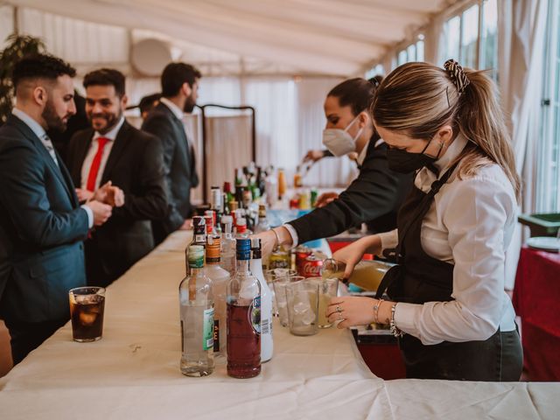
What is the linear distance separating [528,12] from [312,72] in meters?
7.37

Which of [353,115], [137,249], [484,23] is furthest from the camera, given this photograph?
[484,23]

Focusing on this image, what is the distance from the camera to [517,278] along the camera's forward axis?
9.77 feet

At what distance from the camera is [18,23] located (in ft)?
34.2

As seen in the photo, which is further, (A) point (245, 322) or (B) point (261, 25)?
(B) point (261, 25)

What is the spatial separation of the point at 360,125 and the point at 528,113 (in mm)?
2125

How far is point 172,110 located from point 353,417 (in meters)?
3.26

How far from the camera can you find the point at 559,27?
3.81 metres

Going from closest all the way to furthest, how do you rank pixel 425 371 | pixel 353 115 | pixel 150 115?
pixel 425 371 → pixel 353 115 → pixel 150 115

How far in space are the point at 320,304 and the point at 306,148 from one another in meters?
9.78

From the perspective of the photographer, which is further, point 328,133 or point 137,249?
point 137,249

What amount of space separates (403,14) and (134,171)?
380 centimetres

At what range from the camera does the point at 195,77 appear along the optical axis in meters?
4.06

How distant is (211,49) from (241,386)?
10549mm

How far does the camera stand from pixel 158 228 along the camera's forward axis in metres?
3.63

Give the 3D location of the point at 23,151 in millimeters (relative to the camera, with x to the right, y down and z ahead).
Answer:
(-956, -217, 1922)

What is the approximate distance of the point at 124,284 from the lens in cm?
200

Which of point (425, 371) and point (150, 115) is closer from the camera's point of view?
point (425, 371)

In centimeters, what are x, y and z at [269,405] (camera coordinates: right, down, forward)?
(-2, 40, 105)

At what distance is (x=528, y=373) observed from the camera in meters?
2.86

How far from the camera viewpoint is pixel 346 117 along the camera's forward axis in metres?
2.35

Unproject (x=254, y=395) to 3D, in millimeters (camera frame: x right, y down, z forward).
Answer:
(-54, 390, 1082)

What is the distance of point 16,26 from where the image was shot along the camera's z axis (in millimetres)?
10430
